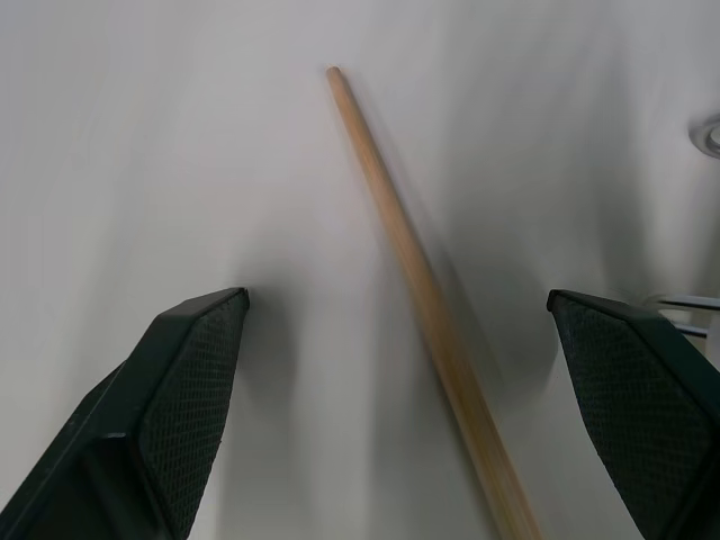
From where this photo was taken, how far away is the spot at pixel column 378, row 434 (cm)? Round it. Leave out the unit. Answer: 9
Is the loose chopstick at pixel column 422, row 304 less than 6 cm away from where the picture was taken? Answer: No
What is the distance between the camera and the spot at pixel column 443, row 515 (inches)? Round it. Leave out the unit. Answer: 3
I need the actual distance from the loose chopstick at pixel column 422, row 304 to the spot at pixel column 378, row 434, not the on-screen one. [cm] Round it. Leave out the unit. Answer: 3
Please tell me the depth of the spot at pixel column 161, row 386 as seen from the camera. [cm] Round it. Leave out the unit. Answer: 6
